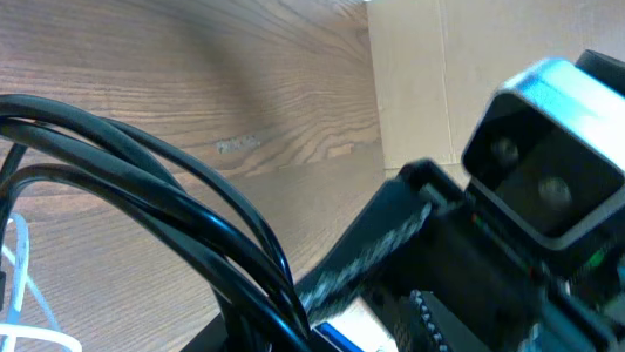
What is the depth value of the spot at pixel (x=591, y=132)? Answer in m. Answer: 0.089
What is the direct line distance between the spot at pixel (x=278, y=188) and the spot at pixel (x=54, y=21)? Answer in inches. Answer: 13.2
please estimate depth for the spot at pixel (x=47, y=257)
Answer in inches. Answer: 12.7
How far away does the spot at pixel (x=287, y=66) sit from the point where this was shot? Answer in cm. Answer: 62.4
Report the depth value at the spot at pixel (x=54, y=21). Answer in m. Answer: 0.337
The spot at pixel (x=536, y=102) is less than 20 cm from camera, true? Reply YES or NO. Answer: YES
